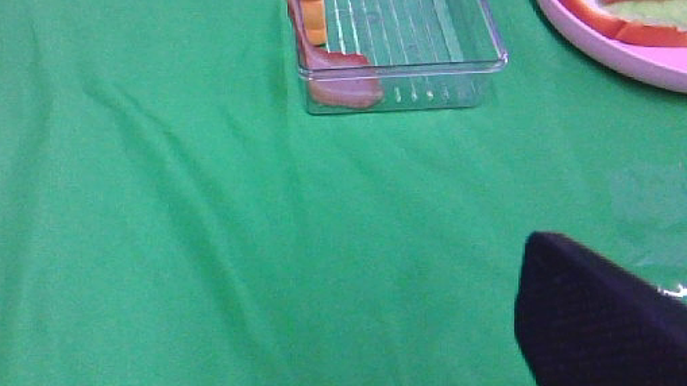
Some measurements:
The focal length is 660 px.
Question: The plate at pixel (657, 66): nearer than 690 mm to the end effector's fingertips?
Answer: Yes

